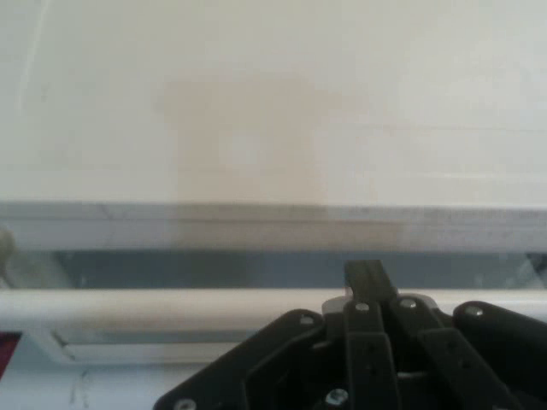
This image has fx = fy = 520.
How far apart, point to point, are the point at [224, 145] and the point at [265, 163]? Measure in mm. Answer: 25 mm
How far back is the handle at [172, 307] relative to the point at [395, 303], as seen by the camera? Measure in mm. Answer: 110 mm
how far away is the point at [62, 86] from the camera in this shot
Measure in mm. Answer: 301 mm
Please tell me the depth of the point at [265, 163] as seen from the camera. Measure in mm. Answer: 284 mm
